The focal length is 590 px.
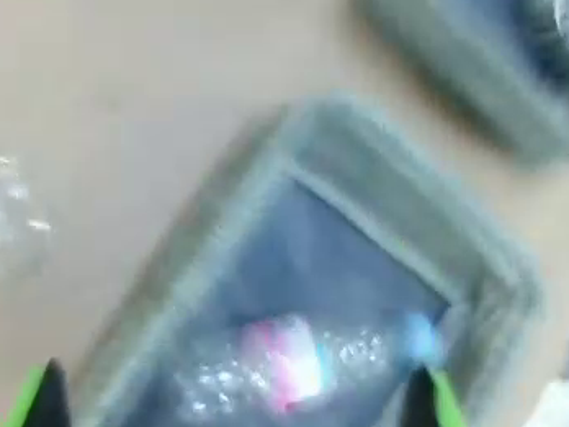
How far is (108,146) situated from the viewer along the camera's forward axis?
0.34m

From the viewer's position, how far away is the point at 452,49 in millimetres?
370

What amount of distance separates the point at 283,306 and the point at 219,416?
80 millimetres

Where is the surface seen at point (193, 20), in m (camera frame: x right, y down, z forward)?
(-0.056, -0.125, 0.365)

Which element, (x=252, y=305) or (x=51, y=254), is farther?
(x=252, y=305)

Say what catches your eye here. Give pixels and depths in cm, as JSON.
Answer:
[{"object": "pink-labelled bottle", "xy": [306, 357], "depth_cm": 32.6}]

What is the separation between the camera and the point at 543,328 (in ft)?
1.51

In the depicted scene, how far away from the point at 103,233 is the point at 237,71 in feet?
0.44

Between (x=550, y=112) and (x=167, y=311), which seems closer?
(x=167, y=311)

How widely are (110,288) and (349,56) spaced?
0.731 feet

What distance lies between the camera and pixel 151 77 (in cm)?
35.4

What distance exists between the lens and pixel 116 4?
348 mm

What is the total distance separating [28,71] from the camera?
0.33 metres

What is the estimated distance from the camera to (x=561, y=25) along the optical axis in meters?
0.42

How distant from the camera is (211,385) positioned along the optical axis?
30.7 cm

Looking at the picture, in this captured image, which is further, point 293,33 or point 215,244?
point 293,33

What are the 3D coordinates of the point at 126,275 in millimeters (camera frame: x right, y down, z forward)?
(-94, 37, 345)

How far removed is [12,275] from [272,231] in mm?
161
